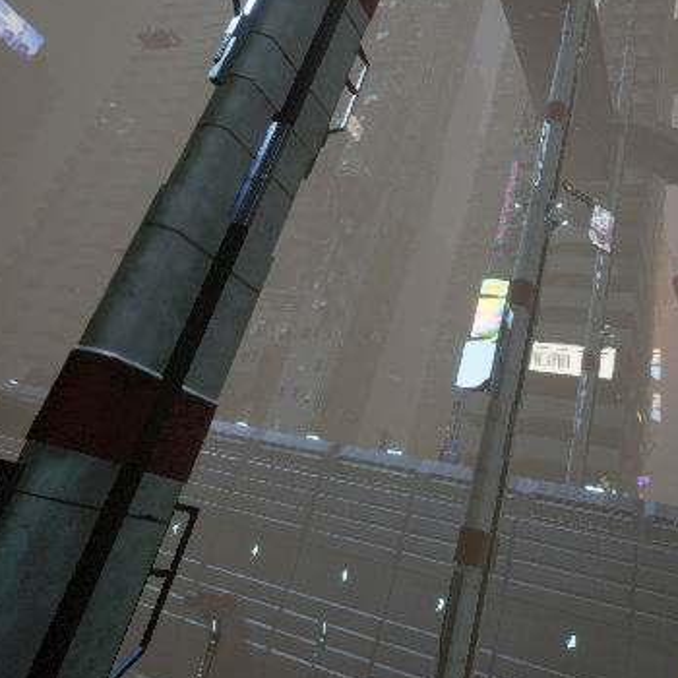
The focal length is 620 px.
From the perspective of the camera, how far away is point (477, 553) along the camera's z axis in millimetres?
20251

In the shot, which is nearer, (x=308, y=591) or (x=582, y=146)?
(x=308, y=591)

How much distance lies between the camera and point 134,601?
352 inches

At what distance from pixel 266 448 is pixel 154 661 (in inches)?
489

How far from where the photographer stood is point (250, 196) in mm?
9765

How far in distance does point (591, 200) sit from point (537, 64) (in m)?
18.4

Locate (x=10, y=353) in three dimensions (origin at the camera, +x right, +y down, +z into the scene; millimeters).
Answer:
(-37614, 863, 82128)

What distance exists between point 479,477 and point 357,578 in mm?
16980

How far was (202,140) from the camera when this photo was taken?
9111 millimetres

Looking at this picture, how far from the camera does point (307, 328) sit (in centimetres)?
6256

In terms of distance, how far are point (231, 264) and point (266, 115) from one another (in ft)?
8.23

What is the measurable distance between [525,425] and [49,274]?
6496 centimetres

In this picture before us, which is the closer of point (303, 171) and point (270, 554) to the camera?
point (303, 171)

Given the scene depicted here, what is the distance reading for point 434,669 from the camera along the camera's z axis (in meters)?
19.7

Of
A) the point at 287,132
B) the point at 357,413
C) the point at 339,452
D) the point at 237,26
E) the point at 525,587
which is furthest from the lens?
the point at 357,413

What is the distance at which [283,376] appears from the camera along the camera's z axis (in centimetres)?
6140

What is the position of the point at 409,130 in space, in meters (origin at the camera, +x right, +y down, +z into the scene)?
(8.08, -23.97, 68.40)

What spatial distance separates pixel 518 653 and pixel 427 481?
941cm

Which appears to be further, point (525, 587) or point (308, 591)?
point (308, 591)

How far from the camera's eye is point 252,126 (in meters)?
9.58

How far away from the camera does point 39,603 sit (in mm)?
7863

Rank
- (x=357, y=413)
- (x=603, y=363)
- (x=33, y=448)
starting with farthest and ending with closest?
(x=357, y=413), (x=603, y=363), (x=33, y=448)

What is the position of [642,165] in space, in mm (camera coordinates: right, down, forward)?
(24657, -14070, 45878)
